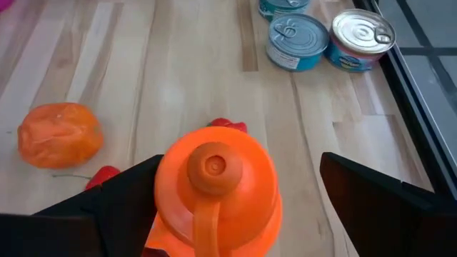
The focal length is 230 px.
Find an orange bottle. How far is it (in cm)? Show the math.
Location: (218, 220)
Opposite edges: (155, 192), (278, 192)
Span in the image = 278 − 155 = 123 px
Real span ≈ 4.5 cm
Distance = focal length × real span / span in the image = 230 × 4.5 / 123 = 8.4 cm
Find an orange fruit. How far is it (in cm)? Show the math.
Location: (59, 131)
Opposite edges: (60, 103), (60, 168)
Span in the image = 168 − 103 = 65 px
Real span ≈ 6.8 cm
Distance = focal length × real span / span in the image = 230 × 6.8 / 65 = 24.1 cm
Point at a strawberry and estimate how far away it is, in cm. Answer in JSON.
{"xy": [110, 170], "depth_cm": 24.1}
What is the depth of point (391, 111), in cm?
30.9
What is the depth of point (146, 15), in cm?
38.7
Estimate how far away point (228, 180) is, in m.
0.076
